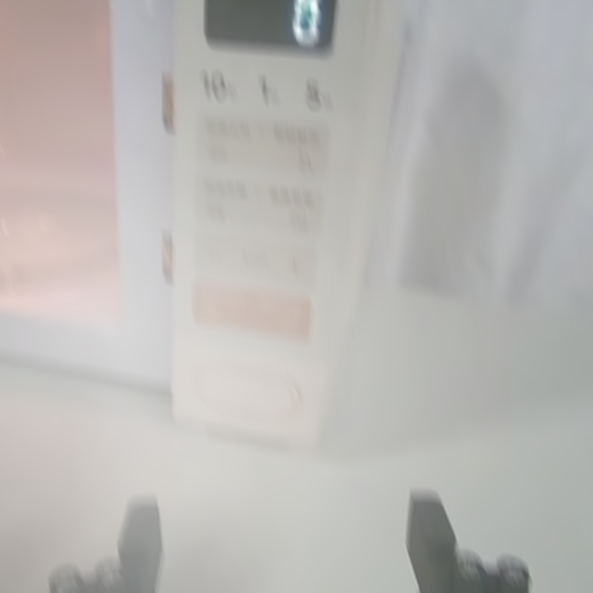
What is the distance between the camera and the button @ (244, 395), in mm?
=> 328 mm
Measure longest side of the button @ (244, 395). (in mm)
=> 58 mm
